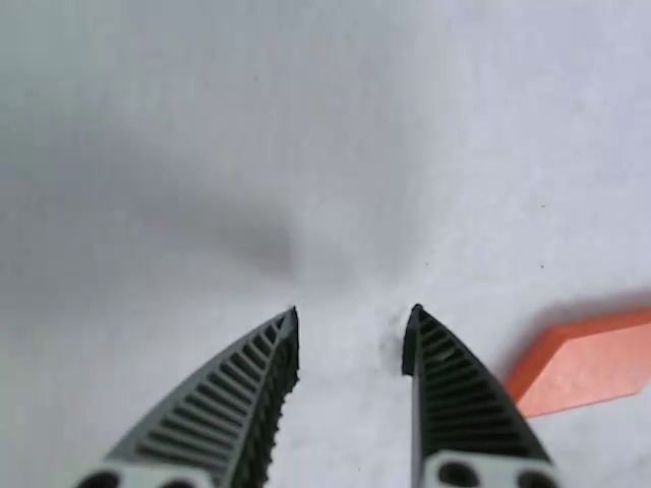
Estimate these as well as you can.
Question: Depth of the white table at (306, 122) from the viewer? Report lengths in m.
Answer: Its depth is about 0.132 meters.

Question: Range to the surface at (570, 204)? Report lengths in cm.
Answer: 14.5 centimeters from the camera.

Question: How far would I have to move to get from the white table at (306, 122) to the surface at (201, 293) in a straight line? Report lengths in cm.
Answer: Just about 5.8 centimeters.

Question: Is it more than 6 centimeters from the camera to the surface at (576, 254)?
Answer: yep

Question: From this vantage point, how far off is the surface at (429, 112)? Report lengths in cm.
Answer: The surface at (429, 112) sits about 13.6 centimeters away.

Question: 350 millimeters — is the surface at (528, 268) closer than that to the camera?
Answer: yep

